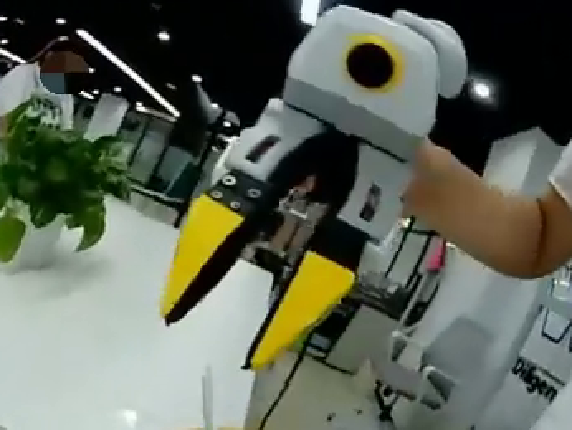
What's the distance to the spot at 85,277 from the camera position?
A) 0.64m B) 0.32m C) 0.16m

A

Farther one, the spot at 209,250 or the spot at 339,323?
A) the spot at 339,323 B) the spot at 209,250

A

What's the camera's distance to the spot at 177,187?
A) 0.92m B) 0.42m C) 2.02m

C

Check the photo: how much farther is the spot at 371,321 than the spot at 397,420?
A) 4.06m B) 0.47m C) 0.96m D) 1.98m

C

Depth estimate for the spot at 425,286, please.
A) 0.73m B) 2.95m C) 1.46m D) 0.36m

B

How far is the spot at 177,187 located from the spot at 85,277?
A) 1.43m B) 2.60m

A

